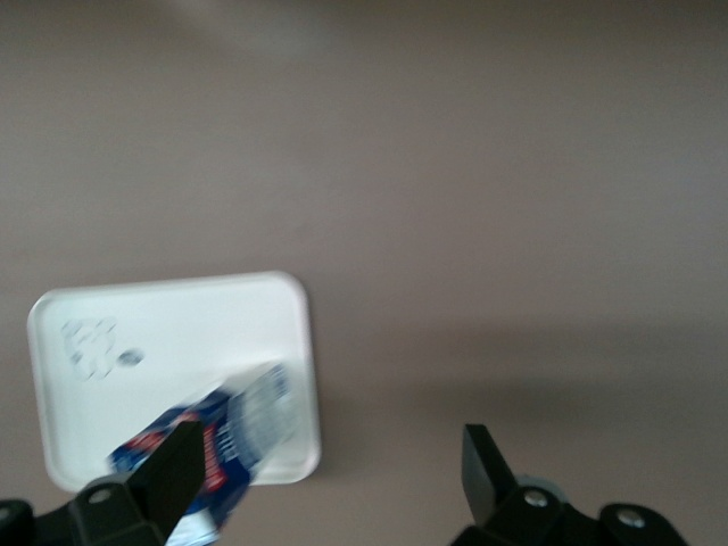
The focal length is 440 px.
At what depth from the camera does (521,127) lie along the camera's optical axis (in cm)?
42.2

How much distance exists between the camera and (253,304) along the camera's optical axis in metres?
0.454

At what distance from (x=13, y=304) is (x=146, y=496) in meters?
0.501

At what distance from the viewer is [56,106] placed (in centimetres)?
46.9

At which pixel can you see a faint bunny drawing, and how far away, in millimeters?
[91, 347], 474 millimeters

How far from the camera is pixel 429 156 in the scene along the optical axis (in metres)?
0.432

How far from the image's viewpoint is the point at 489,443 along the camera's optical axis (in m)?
0.133

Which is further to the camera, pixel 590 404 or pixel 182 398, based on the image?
pixel 182 398

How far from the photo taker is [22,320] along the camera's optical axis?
0.484 metres

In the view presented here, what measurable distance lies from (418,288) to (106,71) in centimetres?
40.0

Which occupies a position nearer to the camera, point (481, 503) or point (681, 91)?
point (481, 503)

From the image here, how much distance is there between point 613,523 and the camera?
9.5cm

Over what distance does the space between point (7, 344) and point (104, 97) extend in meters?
0.294

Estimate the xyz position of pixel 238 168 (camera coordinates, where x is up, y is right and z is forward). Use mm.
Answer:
(109, -132, 452)

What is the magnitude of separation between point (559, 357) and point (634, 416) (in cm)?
9.2

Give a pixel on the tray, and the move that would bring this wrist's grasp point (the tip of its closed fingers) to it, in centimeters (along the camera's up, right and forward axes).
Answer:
(172, 330), offset (0.1, -19.5, 30.0)

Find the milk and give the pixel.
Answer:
[232, 438]

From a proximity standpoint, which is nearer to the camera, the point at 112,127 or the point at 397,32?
the point at 397,32

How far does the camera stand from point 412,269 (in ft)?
1.440

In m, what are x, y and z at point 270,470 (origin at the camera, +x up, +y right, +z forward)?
(-0.204, -0.101, 0.458)

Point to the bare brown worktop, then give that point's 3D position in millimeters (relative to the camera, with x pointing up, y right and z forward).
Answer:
(478, 204), at (69, 109, 430)
